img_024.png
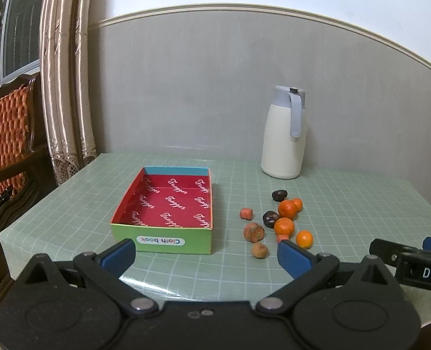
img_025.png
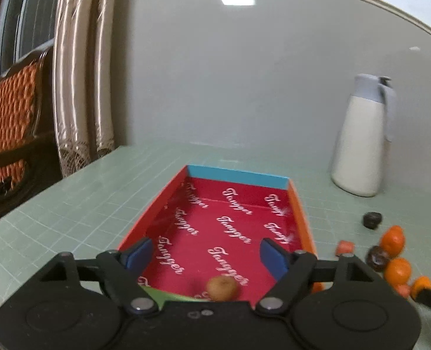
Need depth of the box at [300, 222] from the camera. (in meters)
0.226 metres
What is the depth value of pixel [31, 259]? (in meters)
0.181 metres
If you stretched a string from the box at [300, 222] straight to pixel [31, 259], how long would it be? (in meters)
0.326 metres
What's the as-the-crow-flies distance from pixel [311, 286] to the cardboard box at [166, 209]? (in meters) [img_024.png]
0.412 metres
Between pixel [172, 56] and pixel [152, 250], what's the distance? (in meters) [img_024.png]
0.615 metres
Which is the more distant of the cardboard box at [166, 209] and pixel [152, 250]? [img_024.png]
the cardboard box at [166, 209]
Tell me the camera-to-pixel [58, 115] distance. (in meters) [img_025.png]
0.520 metres
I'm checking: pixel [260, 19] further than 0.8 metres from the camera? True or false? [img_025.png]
false
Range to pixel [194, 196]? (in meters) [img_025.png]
0.353 metres
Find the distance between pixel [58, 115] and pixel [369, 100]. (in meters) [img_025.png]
0.800 metres
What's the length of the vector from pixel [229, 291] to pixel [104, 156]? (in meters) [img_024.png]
0.684 metres
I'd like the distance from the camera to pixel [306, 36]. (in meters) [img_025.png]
0.442 metres
